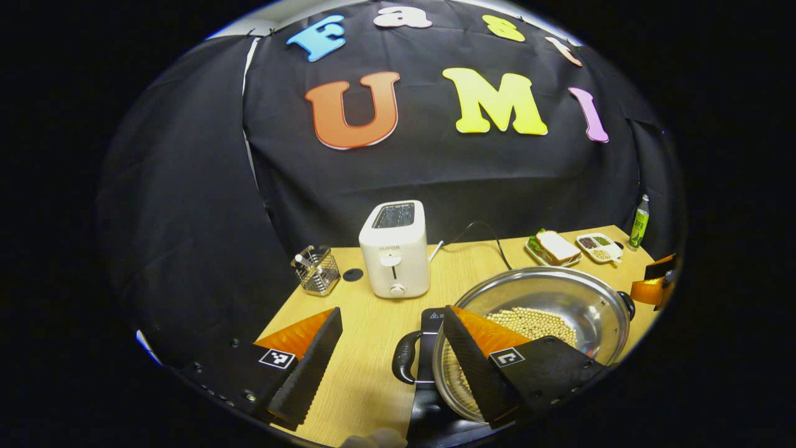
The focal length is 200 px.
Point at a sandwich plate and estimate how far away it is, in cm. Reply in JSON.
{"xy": [540, 260], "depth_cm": 39.3}
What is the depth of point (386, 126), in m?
0.507
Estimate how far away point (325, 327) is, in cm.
10.7
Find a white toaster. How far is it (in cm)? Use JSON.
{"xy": [393, 243], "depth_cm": 31.2}
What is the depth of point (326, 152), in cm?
53.3
